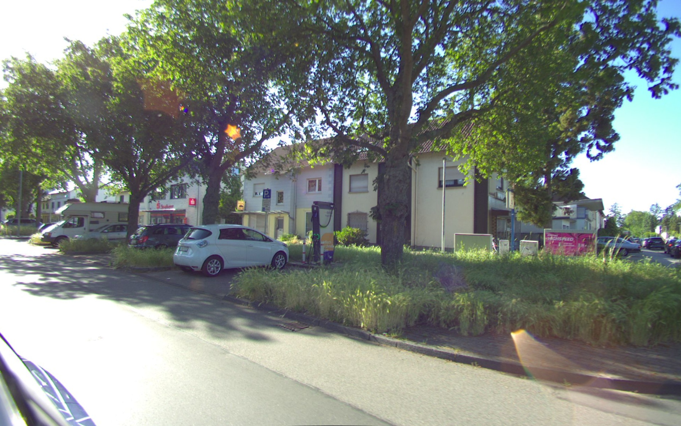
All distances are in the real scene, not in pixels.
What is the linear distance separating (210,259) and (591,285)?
377 inches

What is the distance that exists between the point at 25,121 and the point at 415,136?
59.4 feet

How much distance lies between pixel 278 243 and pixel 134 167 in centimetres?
1164

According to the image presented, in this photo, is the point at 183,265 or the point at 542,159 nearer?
the point at 183,265

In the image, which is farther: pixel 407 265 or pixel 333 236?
pixel 333 236

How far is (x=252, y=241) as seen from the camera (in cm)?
1172

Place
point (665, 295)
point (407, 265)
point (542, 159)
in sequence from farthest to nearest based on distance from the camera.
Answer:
point (542, 159) > point (407, 265) > point (665, 295)

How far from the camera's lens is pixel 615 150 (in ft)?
57.7

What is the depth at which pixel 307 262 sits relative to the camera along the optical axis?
43.1ft

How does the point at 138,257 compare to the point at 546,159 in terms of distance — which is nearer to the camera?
the point at 546,159

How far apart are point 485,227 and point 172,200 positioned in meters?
38.8

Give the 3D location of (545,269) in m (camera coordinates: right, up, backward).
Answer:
(5.45, -1.45, -9.18)

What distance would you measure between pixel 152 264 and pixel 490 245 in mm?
12374

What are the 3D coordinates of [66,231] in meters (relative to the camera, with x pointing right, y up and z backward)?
(-16.45, -1.20, -21.62)

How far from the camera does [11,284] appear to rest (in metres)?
8.46

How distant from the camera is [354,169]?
91.6ft

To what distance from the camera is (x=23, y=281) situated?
874cm

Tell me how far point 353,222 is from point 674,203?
62907 millimetres

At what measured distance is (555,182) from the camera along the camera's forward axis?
55.5ft

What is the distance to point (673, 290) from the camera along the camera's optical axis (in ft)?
16.8

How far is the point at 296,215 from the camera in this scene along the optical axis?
31.6 metres

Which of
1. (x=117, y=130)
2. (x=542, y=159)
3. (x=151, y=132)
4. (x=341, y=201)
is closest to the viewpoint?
(x=542, y=159)

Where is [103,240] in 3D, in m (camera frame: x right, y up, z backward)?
(-12.07, -1.44, -18.44)
